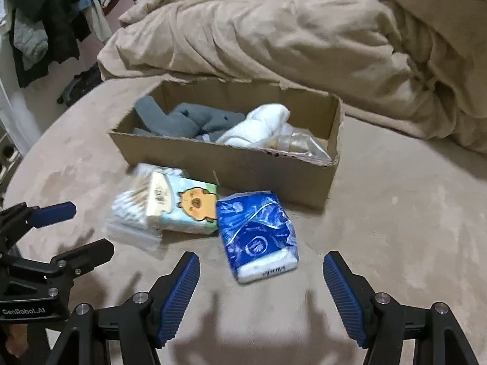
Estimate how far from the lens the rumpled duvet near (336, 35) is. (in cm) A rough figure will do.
25 cm
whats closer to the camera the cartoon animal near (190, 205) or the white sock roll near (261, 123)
The cartoon animal
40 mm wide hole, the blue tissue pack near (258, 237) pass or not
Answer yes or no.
No
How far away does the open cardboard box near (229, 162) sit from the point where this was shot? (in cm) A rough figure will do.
19 cm
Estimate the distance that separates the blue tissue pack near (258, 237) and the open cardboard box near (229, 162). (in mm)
70 mm
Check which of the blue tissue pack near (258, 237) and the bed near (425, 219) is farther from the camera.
The bed
